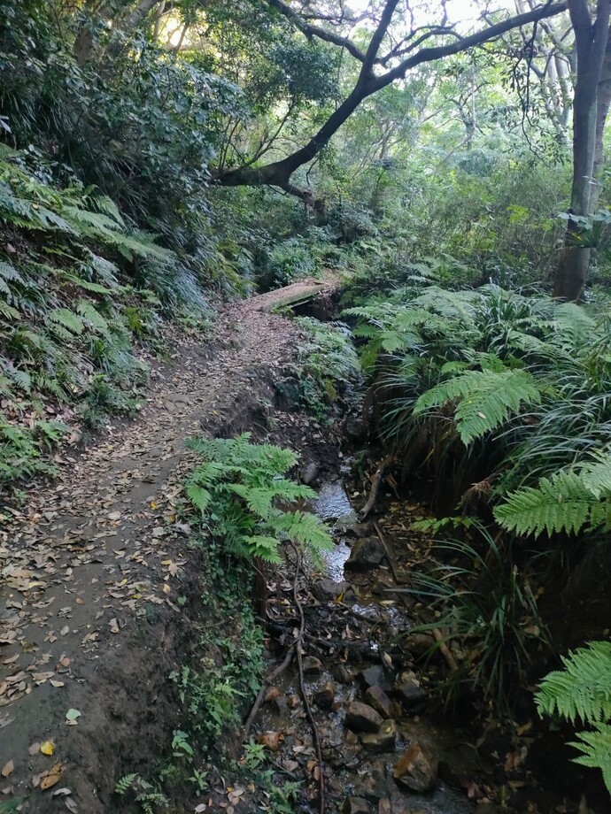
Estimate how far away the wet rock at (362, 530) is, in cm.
525.0
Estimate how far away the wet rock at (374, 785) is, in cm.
298.0
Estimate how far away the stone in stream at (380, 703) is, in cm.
346.1
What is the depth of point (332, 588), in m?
4.46
